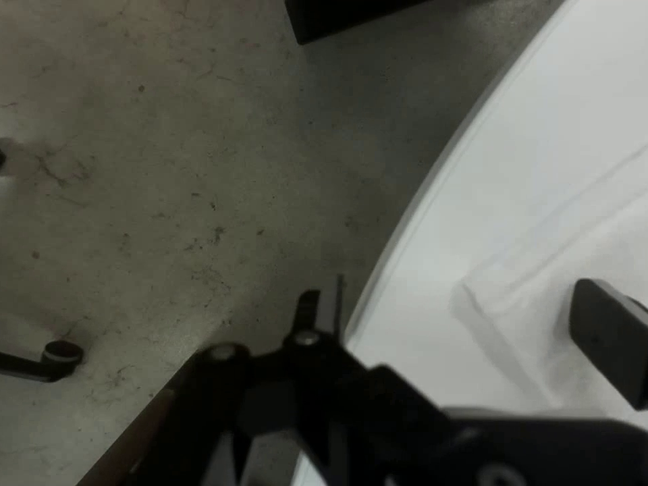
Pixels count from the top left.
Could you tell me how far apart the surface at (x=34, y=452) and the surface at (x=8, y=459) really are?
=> 0.055m
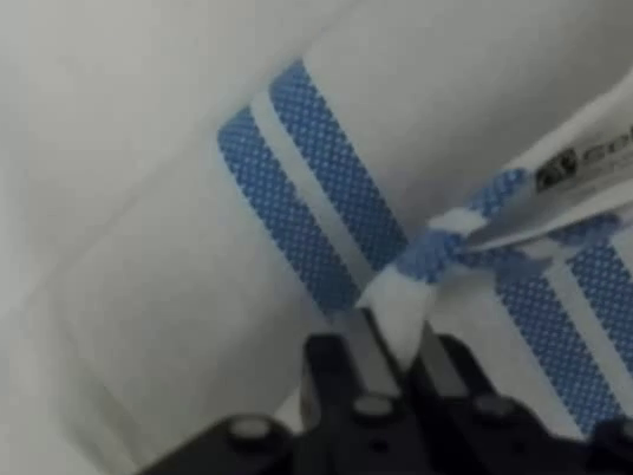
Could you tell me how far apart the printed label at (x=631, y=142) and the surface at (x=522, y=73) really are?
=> 0.027m
